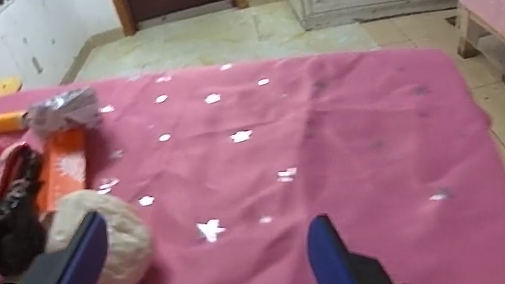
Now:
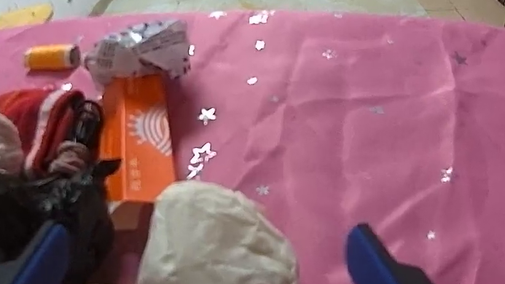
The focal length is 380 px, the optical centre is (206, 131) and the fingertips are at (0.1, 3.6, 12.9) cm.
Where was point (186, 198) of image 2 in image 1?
[74, 198]
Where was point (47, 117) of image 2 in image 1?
[4, 164]
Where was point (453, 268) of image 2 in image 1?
[281, 242]
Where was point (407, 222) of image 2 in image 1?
[247, 212]
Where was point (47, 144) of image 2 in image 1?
[4, 183]
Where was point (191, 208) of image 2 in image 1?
[77, 203]
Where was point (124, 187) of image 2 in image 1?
[49, 203]
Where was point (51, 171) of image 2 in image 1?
[7, 201]
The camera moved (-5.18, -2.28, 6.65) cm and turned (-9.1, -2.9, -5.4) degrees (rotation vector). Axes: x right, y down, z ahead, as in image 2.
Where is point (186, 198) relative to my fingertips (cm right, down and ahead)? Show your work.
Match in image 1: (74, 198)
Lens distortion: too large to triangulate
Depth: about 12.1 cm
Right of the camera = (x - centre x) * depth / focal length = (186 - 206) * 12.1 / 380 = -0.6 cm
Down from the camera = (y - centre y) * depth / focal length = (198 - 131) * 12.1 / 380 = 2.1 cm
Offset = (right, down, depth) - fingertips = (-0.6, 2.1, 12.1) - (0.1, 3.6, 12.9) = (-0.7, -1.5, -0.8) cm
If I closed now, would that point be between the fingertips? maybe
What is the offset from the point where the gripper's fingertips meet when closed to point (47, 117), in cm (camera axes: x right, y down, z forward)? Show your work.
Match in image 1: (4, 164)
Lens distortion: too large to triangulate
Depth: about 20.7 cm
Right of the camera: about -9.3 cm
Down from the camera: about -0.8 cm
Offset = (right, down, depth) - fingertips = (-9.3, -0.8, 20.7) - (0.1, 3.6, 12.9) = (-9.4, -4.4, 7.8) cm
If I closed now, would that point be between the fingertips? no
